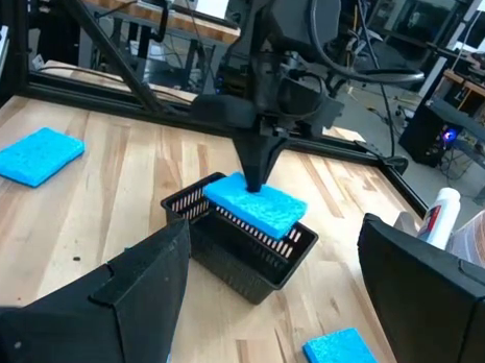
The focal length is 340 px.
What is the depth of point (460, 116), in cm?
319.9
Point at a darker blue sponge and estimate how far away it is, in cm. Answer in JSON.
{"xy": [338, 352], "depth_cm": 32.8}
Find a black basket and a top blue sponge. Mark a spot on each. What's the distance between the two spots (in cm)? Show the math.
Black basket: at (268, 256), depth ≈ 42.0 cm
Top blue sponge: at (30, 161), depth ≈ 41.0 cm
Gap in the image plane ≈ 31.2 cm
Depth gap = 42.0 − 41.0 = 1.0 cm
Distance = √(gap in the image plane² + depth gap²) = √(31.2² + 1.0²) = 31.2 cm
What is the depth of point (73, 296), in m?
0.061
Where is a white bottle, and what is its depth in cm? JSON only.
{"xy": [444, 209], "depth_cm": 42.9}
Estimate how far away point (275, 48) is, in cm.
34.1
